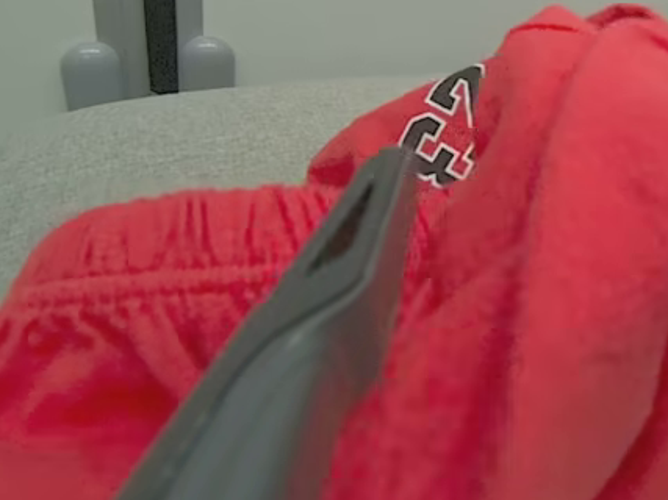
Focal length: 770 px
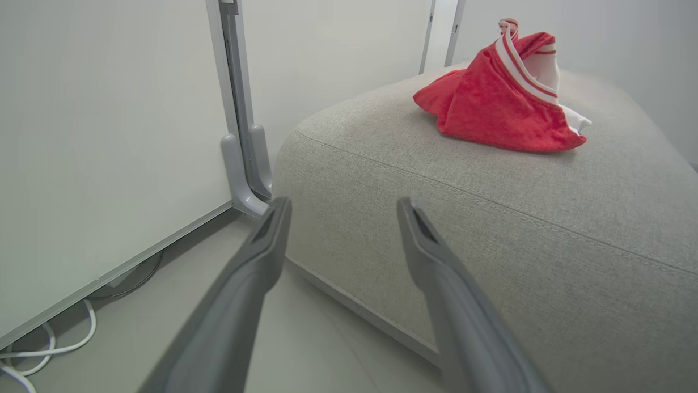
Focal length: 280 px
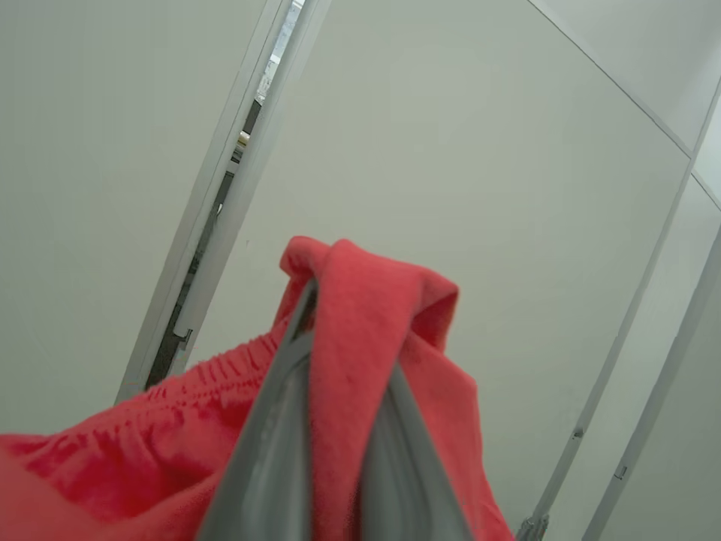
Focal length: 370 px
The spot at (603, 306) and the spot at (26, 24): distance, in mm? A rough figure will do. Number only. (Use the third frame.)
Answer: 1187
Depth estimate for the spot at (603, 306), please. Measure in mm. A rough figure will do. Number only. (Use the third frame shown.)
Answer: 945
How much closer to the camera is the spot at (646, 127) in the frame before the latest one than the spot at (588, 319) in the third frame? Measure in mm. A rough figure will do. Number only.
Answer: 566
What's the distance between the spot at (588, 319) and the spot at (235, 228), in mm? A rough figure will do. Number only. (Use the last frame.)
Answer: 867
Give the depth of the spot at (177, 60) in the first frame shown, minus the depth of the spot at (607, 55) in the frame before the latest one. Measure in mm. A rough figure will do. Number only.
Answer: -223
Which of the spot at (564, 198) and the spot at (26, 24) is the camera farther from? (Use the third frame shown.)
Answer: spot at (564, 198)
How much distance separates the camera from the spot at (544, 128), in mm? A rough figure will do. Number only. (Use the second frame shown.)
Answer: 287
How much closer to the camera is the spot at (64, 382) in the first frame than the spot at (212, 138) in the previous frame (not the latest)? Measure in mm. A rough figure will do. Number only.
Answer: 433
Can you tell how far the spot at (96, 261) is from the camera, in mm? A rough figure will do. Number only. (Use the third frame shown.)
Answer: 446
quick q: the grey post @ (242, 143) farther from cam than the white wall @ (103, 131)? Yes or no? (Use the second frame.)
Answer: yes
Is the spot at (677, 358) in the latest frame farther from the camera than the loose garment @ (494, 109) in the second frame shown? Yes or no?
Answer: yes
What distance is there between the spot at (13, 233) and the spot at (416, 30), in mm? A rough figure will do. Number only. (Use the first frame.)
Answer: 440
